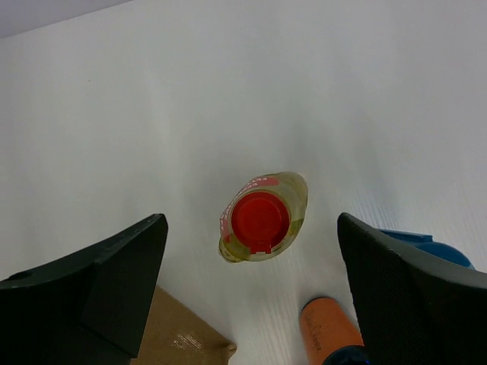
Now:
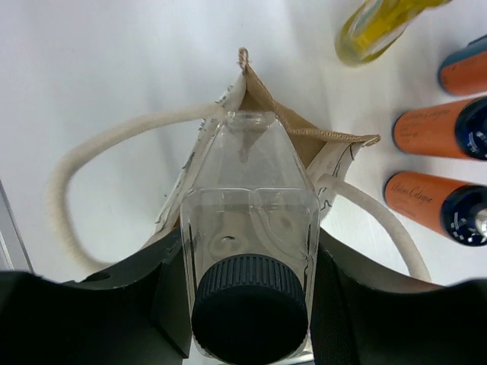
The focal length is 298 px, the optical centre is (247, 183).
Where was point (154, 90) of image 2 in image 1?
hidden
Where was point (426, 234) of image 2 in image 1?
out of view
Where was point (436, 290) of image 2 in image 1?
on the gripper
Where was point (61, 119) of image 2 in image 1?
out of view
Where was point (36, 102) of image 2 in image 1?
out of view
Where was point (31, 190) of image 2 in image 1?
out of view
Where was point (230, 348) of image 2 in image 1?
moved
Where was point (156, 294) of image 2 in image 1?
on the gripper
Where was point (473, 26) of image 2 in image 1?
[376, 207]
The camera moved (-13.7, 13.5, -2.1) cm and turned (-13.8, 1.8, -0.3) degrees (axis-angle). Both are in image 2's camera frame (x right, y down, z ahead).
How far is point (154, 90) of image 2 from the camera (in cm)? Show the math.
Match in image 1: hidden, so can't triangulate
Depth: about 38.1 cm
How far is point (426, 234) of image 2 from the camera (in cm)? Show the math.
Match in image 1: out of view, so can't triangulate
Depth: about 39.3 cm
